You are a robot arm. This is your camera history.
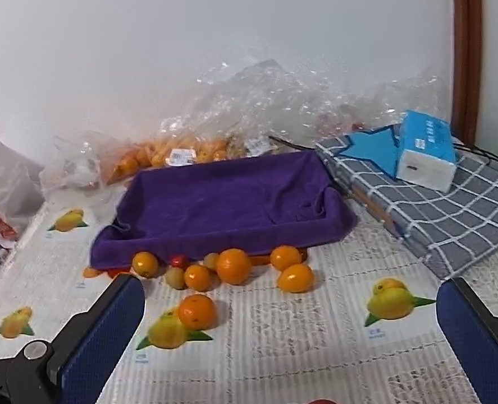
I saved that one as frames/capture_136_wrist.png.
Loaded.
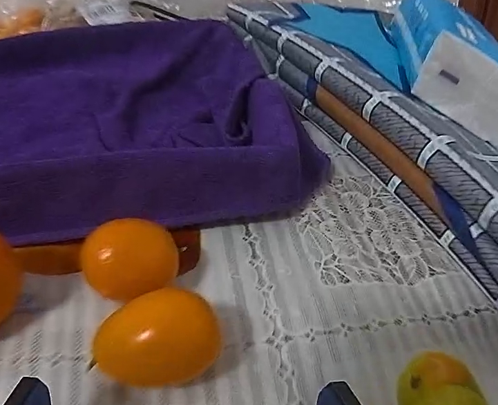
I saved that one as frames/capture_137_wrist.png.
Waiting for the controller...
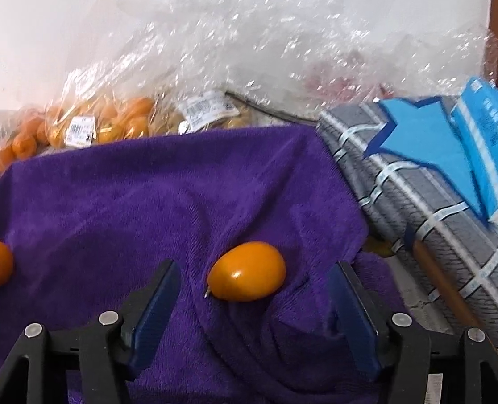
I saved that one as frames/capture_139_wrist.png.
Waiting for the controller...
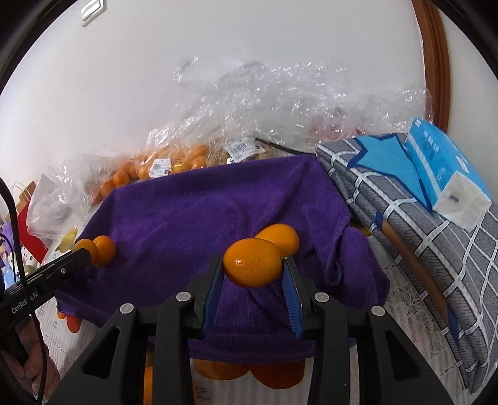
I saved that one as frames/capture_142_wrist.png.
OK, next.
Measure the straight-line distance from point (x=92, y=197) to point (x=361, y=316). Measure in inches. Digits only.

17.0

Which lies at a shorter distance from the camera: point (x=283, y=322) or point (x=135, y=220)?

point (x=283, y=322)

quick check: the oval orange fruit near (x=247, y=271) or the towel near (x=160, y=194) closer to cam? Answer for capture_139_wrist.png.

oval orange fruit

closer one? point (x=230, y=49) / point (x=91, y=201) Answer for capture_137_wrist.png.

point (x=91, y=201)

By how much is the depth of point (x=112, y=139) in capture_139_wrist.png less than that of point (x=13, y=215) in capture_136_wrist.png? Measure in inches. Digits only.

16.9

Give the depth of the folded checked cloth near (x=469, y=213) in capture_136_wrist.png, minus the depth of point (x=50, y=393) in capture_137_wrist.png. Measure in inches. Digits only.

11.5

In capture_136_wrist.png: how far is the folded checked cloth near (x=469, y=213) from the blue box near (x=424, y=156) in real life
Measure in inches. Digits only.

4.2

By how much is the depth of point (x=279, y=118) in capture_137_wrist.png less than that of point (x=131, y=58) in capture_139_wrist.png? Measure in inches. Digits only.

3.2

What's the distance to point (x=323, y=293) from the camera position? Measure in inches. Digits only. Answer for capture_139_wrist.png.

5.4

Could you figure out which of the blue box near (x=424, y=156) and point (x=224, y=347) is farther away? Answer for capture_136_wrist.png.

blue box near (x=424, y=156)

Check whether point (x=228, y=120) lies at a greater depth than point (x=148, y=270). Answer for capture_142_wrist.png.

yes

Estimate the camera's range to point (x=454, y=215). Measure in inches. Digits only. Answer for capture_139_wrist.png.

5.1

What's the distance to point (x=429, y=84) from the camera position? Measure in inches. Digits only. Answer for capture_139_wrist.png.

10.8

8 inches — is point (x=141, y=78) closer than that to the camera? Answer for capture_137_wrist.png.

no

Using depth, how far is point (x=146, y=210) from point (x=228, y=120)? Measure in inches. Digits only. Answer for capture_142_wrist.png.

8.1

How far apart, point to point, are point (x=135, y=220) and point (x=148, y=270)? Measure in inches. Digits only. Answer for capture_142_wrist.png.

4.2

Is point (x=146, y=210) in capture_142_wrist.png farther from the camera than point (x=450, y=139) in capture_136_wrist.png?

no

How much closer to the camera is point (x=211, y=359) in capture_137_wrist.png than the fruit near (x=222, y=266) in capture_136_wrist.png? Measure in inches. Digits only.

10.8

